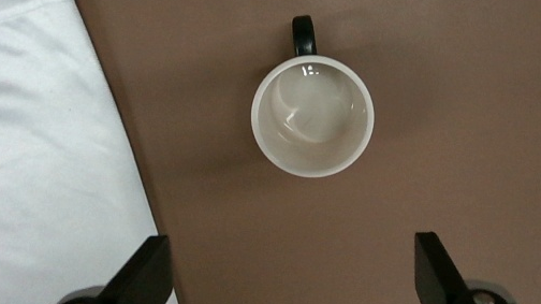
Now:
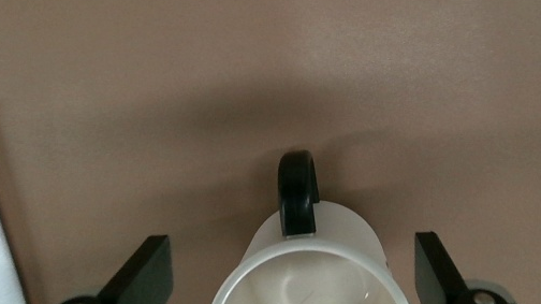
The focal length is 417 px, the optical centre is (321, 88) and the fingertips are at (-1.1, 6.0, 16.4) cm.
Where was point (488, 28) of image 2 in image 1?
out of view
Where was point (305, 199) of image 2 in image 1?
[309, 43]
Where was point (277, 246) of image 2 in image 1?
[293, 60]
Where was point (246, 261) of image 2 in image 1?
[274, 68]
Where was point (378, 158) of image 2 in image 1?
[357, 28]
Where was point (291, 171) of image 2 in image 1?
[300, 23]
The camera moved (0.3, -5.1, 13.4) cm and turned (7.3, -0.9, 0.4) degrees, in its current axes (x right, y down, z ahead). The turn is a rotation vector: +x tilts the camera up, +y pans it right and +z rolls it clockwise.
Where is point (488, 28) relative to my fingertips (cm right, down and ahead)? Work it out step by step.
In image 1: out of view, so can't triangulate
Depth ~ 26.6 cm
Right of the camera ~ 10.8 cm
Down from the camera ~ -3.9 cm
Offset = (right, down, depth) - fingertips = (10.8, -3.9, 26.6) - (-1.1, 6.0, 16.4) = (11.9, -9.9, 10.2) cm
Would the fingertips close on that exact spot? no
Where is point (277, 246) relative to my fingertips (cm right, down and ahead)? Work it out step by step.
In image 1: (293, 60)
Lens distortion: small
Without the rotation = (293, 60) rotated by (-7.3, 0.9, -0.4) degrees = (300, 113)
Parallax in y = 113 - 246 = -133 px
Pixels from centre = 113 - 88 = 25 px
Depth = (focal length * move down - pixels from centre * move ahead) / parallax = (417 * (-5.1) - 25 * 13.4) / (-133) = (-2126.7 - 335) / (-133) = -2461.7 / (-133) = 18.5 cm
Right of the camera = (x - centre x) * depth / focal length = (277 - 321) * 18.5 / 417 = -2.0 cm
Down from the camera = (y - centre y) * depth / focal length = (246 - 88) * 18.5 / 417 = 7.0 cm
Offset = (right, down, depth) - fingertips = (-2.0, 7.0, 18.5) - (-1.1, 6.0, 16.4) = (-0.9, 1.0, 2.1) cm
Would the fingertips close on that exact spot? no
